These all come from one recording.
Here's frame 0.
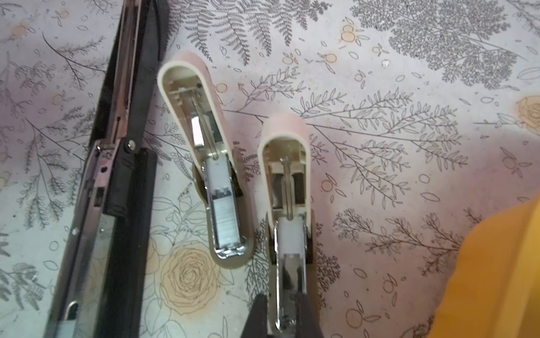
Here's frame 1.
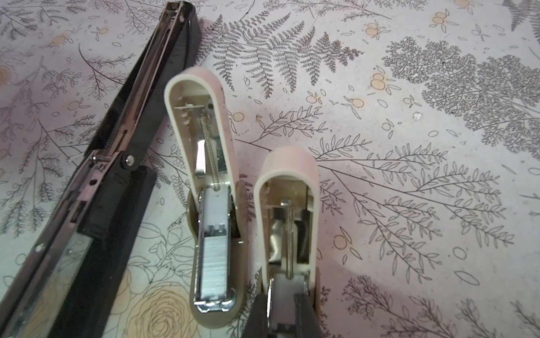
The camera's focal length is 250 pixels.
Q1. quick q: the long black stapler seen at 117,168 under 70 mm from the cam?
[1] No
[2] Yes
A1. 1

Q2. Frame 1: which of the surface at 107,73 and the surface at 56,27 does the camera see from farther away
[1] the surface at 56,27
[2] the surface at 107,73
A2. 1

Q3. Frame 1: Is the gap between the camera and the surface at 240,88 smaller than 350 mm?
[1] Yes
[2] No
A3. 1

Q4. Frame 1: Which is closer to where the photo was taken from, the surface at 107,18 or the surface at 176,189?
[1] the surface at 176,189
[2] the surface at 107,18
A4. 1

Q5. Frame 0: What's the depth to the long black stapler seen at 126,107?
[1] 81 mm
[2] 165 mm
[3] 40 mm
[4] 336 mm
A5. 2

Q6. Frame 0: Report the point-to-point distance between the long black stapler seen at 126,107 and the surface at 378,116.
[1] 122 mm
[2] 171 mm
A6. 2

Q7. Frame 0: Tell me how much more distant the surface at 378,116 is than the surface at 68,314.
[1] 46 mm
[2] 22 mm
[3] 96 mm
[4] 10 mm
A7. 1

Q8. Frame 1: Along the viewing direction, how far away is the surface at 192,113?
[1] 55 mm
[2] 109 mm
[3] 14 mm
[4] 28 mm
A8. 2

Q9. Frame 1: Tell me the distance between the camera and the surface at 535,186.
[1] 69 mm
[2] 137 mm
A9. 2

